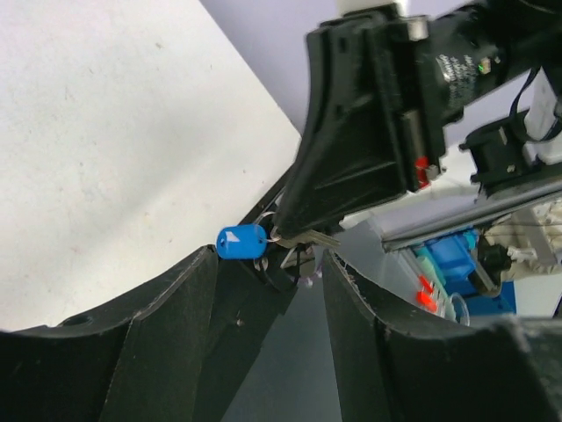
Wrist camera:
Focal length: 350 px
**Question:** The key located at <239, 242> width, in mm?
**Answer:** 22

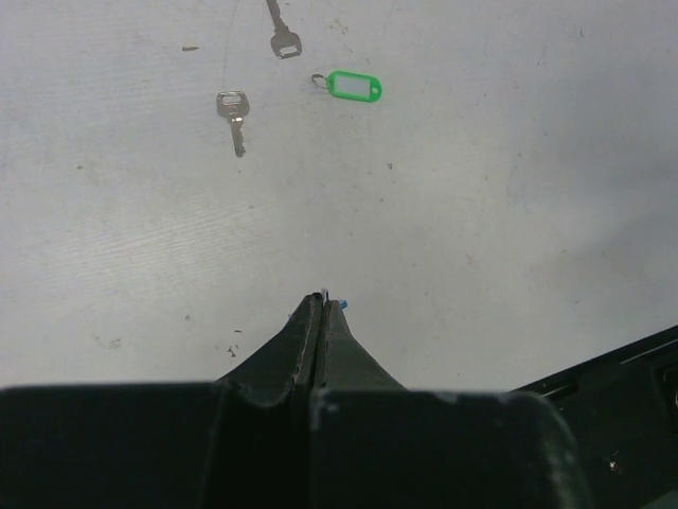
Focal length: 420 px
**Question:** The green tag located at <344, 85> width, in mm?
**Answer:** 22

